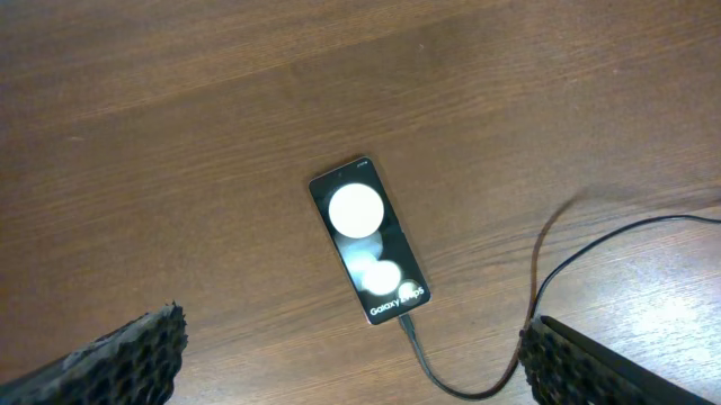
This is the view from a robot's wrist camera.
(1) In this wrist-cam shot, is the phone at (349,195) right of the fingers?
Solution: No
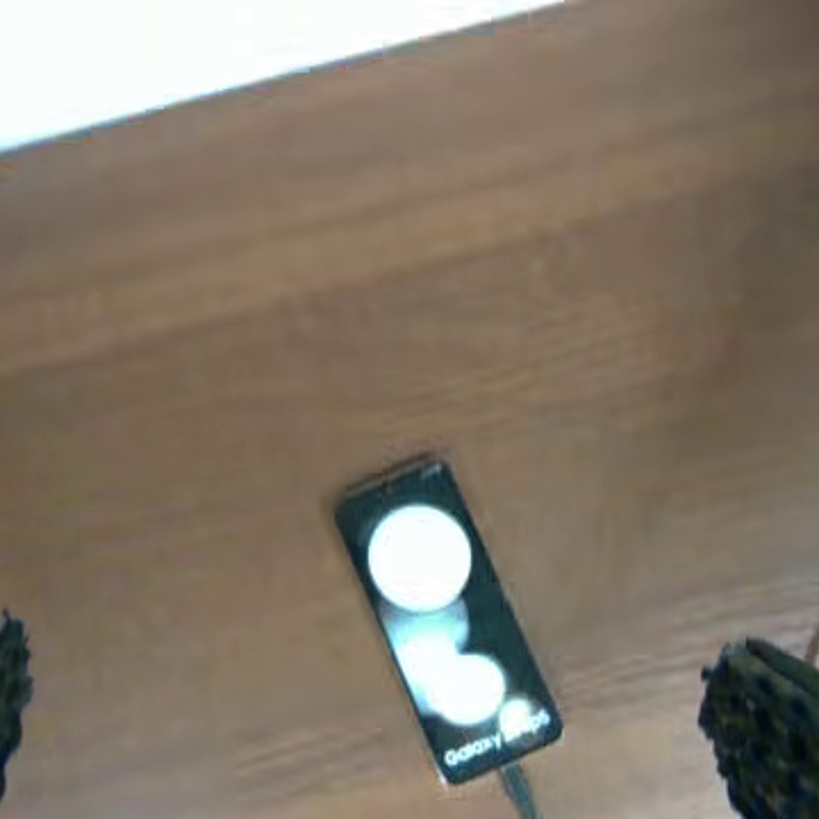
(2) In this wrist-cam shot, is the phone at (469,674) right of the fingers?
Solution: Yes
